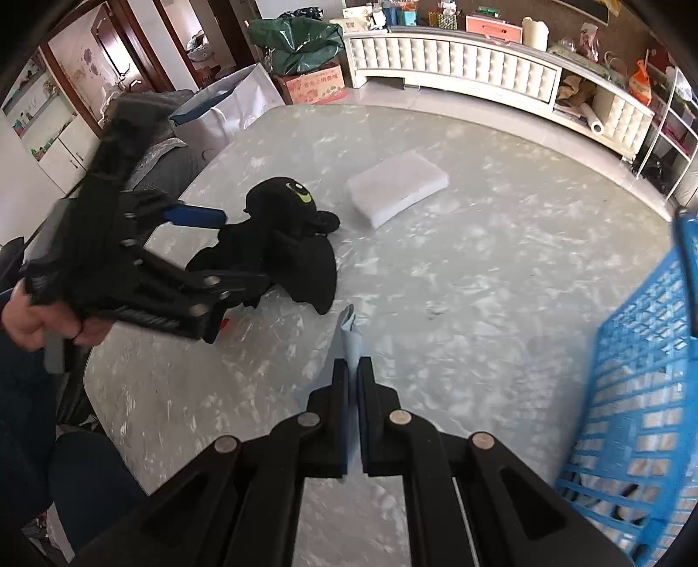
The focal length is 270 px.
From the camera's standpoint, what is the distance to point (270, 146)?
321 millimetres

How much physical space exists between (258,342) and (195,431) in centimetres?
10.1

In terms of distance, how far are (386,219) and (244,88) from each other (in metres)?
1.04

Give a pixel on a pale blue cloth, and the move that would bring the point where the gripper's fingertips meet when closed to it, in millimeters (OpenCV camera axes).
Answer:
(351, 336), offset (-1, -19, -10)

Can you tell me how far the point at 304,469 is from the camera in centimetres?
6.4

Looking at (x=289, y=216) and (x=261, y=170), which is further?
(x=261, y=170)

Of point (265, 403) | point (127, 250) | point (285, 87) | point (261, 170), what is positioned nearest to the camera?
point (127, 250)

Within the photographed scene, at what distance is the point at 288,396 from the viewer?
17.9 centimetres

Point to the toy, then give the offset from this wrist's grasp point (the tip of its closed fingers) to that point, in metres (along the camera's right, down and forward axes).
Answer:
(279, 244), offset (-0.056, -0.077, 0.068)

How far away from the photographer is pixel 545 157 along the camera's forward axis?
0.24 metres

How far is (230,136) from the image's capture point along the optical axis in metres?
0.84

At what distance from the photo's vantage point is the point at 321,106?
0.35 m

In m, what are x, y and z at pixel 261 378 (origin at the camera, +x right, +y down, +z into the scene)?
(-0.068, 0.062, 0.189)

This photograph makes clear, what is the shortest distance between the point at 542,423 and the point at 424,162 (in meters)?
0.25

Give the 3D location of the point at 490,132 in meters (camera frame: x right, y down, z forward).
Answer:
(0.180, -0.216, 0.266)

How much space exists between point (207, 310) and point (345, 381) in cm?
7.4

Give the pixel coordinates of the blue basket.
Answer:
[646,393]

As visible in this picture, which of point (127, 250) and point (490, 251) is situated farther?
point (490, 251)

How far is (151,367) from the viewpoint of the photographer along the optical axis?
0.21 m

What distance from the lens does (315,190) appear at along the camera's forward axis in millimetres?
262
